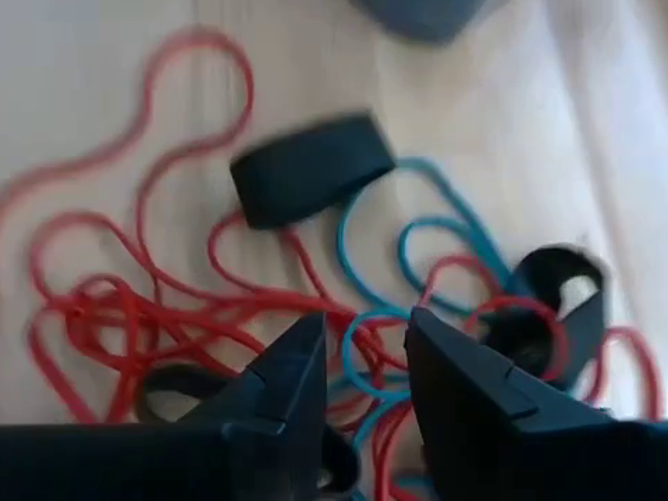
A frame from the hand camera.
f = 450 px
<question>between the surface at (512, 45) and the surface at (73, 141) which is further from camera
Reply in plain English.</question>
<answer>the surface at (512, 45)</answer>
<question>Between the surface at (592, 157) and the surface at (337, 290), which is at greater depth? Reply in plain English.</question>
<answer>The surface at (592, 157) is farther.</answer>
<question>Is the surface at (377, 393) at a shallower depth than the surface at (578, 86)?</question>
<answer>yes</answer>
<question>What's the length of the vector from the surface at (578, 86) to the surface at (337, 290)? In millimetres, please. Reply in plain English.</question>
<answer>About 148 mm apart.</answer>
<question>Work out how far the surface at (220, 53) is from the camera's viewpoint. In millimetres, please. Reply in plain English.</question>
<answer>Maybe 158 mm.</answer>
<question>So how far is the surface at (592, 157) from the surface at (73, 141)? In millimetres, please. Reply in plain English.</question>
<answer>Around 194 mm.</answer>
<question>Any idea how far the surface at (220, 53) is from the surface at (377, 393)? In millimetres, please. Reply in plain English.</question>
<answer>125 mm</answer>
